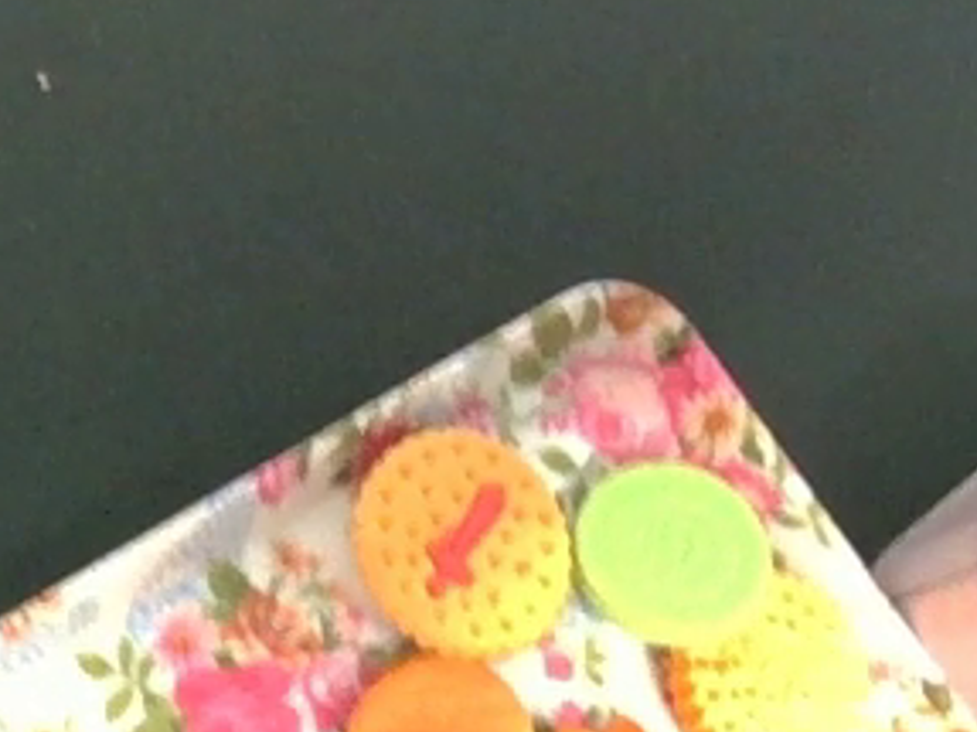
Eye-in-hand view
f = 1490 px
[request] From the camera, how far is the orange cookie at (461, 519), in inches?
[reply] 12.2 inches
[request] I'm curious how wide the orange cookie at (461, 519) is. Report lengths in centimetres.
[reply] 4.9 centimetres
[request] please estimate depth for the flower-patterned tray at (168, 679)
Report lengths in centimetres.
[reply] 29.0 centimetres
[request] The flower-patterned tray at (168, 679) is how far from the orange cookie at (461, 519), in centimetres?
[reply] 6.7 centimetres
